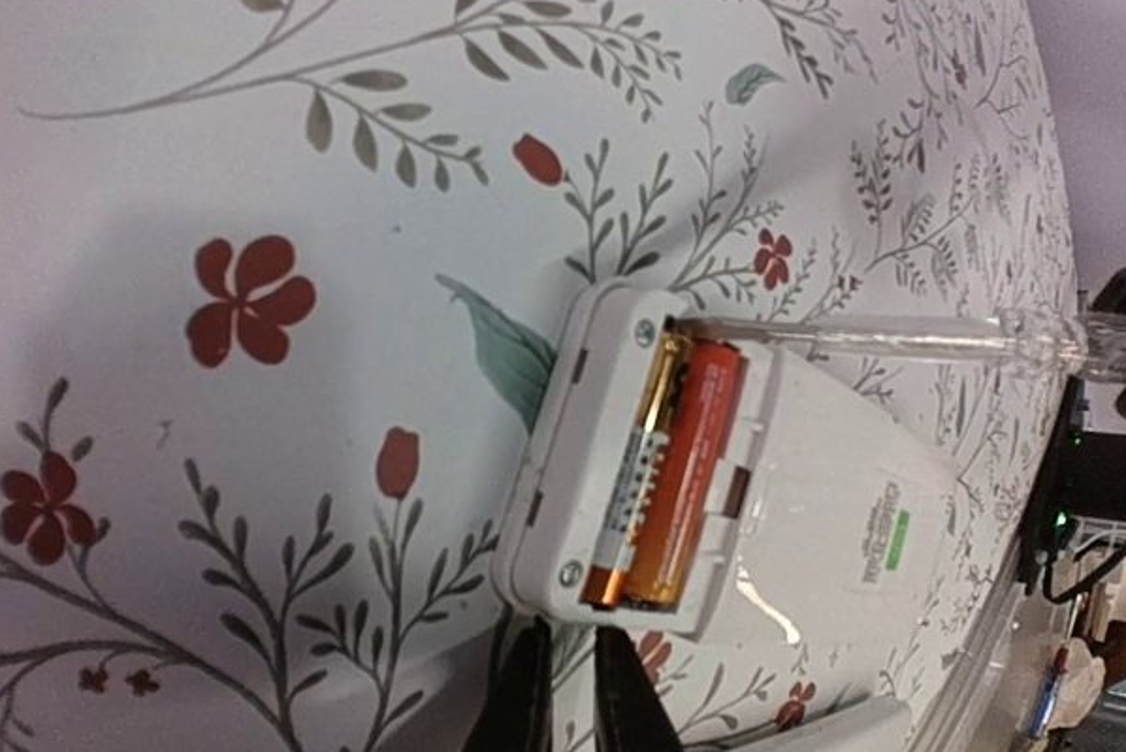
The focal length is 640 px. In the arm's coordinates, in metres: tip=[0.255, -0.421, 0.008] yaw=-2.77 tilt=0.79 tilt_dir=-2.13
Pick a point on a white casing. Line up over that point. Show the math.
White casing: at (780, 572)
Going straight down, the gripper lands at: (551, 638)
Gap right in the image ≈ 0.041 m
Gap up in the image ≈ 0.006 m
Image right, in the arm's axes = (cos(yaw), sin(yaw)) = (cos(-2.77), sin(-2.77)) = (-0.932, -0.363)
Image up, in the arm's axes = (-sin(yaw), cos(yaw)) = (0.363, -0.932)
Move = gap right · image right + gap up · image up = 0.041 · (-0.932, -0.363) + 0.006 · (0.363, -0.932) = (-0.036, -0.020) m
New position = tip + move = (0.255, -0.421) + (-0.036, -0.020) = (0.219, -0.441) m
Length of the move = √((-0.036)² + (-0.020)²) = 0.041 m
Already lined up (within 0.02 m)? 0.041 ≥ 0.02, so no
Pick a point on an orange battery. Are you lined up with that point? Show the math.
Orange battery: at (667, 541)
Going straight down, the gripper lands at: (551, 638)
Gap right in the image ≈ 0.013 m
Gap up in the image ≈ 0.019 m
Image right, in the arm's axes = (cos(yaw), sin(yaw)) = (cos(-2.77), sin(-2.77)) = (-0.932, -0.363)
Image up, in the arm's axes = (-sin(yaw), cos(yaw)) = (0.363, -0.932)
Move = gap right · image right + gap up · image up = 0.013 · (-0.932, -0.363) + 0.019 · (0.363, -0.932) = (-0.005, -0.022) m
New position = tip + move = (0.255, -0.421) + (-0.005, -0.022) = (0.250, -0.443) m
Length of the move = √((-0.005)² + (-0.022)²) = 0.023 m
Lined up (within 0.02 m)? 0.023 ≥ 0.02, so no
